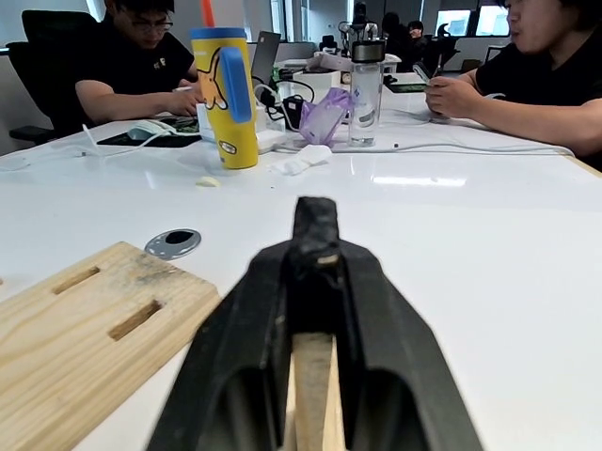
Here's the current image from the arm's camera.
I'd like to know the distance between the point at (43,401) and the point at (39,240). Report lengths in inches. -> 9.6 in.
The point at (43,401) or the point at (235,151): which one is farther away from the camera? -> The point at (235,151).
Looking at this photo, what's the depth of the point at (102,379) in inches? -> 5.8 in.
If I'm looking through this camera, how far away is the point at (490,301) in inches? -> 8.8 in.
